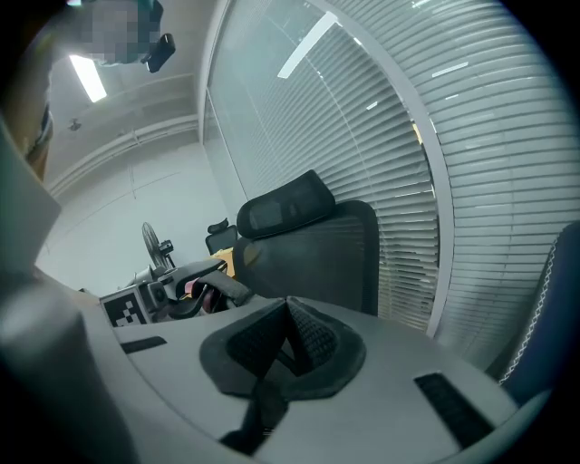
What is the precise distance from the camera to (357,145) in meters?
0.319

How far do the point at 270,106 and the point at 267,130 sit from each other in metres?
0.110

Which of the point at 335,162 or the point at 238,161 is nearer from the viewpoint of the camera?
the point at 335,162

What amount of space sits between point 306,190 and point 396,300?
515mm

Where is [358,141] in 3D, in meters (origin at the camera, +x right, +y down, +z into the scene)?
(0.186, -0.236, 0.312)

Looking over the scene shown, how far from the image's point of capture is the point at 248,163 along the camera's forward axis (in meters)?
0.842

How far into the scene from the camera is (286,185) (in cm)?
47.6

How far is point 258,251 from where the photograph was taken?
49.3 centimetres

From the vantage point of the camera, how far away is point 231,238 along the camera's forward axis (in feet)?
5.596

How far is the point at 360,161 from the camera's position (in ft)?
1.101

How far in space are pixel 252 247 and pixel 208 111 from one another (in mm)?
1628

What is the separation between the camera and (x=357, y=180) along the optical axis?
36.7cm

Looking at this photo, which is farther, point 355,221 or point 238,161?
point 238,161

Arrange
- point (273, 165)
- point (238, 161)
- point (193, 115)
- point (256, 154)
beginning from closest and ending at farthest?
point (273, 165), point (256, 154), point (238, 161), point (193, 115)

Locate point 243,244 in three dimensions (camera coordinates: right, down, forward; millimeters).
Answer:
(-191, 64, 541)

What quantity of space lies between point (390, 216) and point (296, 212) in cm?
27.7

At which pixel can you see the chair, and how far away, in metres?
(308, 245), 0.400 metres

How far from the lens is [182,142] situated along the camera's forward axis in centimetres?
176.3
